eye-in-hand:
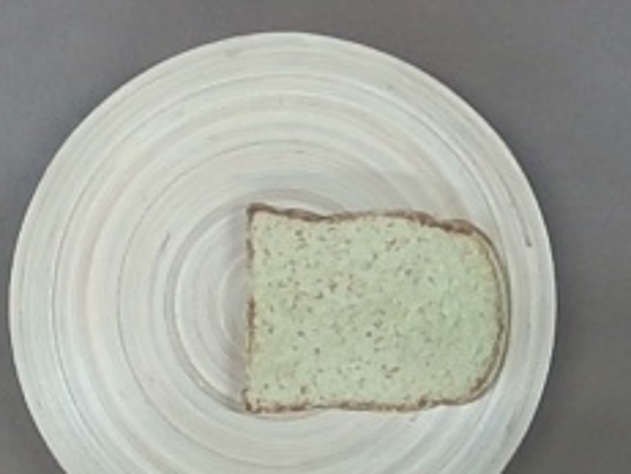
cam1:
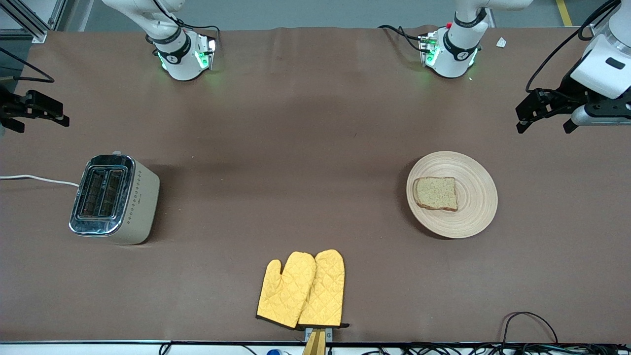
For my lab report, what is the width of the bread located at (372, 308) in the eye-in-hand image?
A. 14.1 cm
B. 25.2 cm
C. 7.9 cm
A. 14.1 cm

